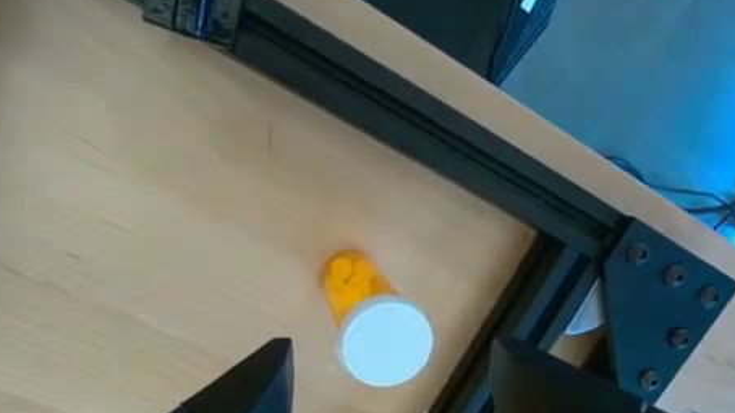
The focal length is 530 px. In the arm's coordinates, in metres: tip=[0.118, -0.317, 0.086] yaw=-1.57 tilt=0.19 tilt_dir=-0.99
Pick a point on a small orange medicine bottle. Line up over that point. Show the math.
Small orange medicine bottle: at (387, 339)
Going straight down, the gripper lands at: (355, 317)
Offset right in the picture ≈ 0.010 m
Offset up in the picture ≈ -0.007 m
Picture right, in the arm's axes = (cos(yaw), sin(yaw)) = (cos(-1.57), sin(-1.57)) = (0.001, -1.000)
Picture up, in the arm's axes = (-sin(yaw), cos(yaw)) = (1.000, 0.001)
Move = offset right * picture right + offset up * picture up = 0.010 * (0.001, -1.000) + (-0.007) * (1.000, 0.001) = (-0.007, -0.010) m
New position = tip + move = (0.118, -0.317) + (-0.007, -0.010) = (0.111, -0.327) m
Length of the move = sqrt((-0.007)^2 + (-0.010)^2) = 0.012 m
Lined up to begin with (within 0.02 m)? 0.012 < 0.02, so yes
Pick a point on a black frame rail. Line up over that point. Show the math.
Black frame rail: at (235, 20)
Going straight down, the gripper lands at: (355, 317)
Offset right in the picture ≈ -0.029 m
Offset up in the picture ≈ 0.080 m
Picture right, in the arm's axes = (cos(yaw), sin(yaw)) = (cos(-1.57), sin(-1.57)) = (0.001, -1.000)
Picture up, in the arm's axes = (-sin(yaw), cos(yaw)) = (1.000, 0.001)
Move = offset right * picture right + offset up * picture up = -0.029 * (0.001, -1.000) + 0.080 * (1.000, 0.001) = (0.080, 0.029) m
New position = tip + move = (0.118, -0.317) + (0.080, 0.029) = (0.198, -0.288) m
Length of the move = sqrt(0.080^2 + 0.029^2) = 0.085 m
Lined up to begin with (within 0.02 m)? 0.085 >= 0.02, so no
